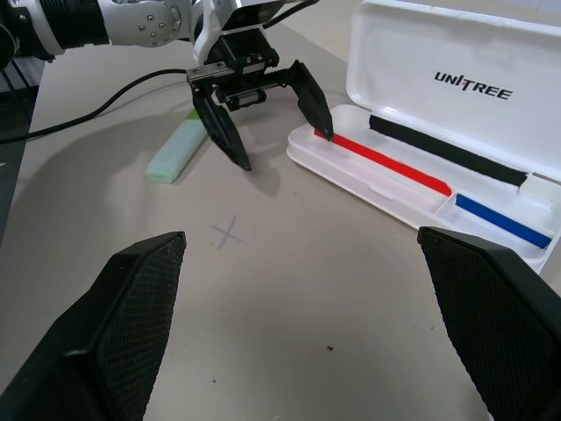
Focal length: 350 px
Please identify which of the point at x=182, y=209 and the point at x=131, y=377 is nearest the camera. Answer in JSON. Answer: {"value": "point at x=131, y=377"}
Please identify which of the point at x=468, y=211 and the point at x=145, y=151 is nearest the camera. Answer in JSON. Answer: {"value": "point at x=468, y=211"}
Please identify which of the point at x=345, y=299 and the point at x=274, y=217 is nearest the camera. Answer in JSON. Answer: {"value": "point at x=345, y=299"}
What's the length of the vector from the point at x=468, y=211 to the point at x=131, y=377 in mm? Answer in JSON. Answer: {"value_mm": 226}
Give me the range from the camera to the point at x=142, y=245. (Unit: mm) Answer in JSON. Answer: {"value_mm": 82}
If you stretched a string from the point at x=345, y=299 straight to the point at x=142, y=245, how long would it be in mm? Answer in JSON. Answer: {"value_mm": 133}
